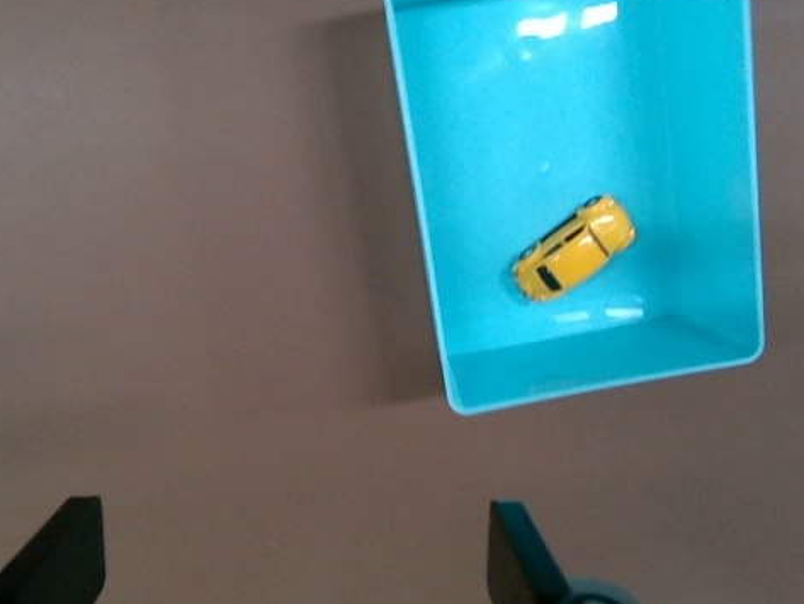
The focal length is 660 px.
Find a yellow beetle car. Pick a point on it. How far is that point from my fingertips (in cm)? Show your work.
Where the fingertips would meet: pixel (302, 516), depth ~ 16.4 cm
Yellow beetle car: pixel (600, 230), depth ~ 53.8 cm
Forward = object depth - fingertip depth = 53.8 - 16.4 = 37.4 cm
Right of the fingertips ~ 22.0 cm
Down from the fingertips ~ -9.8 cm
Straight-line distance = sqrt(forward**2 + right**2 + down**2) = sqrt(37.4**2 + 22.0**2 + (-9.8)**2) = 44.5 cm
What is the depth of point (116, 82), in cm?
53.1
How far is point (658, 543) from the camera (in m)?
0.629
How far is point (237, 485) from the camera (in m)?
0.607
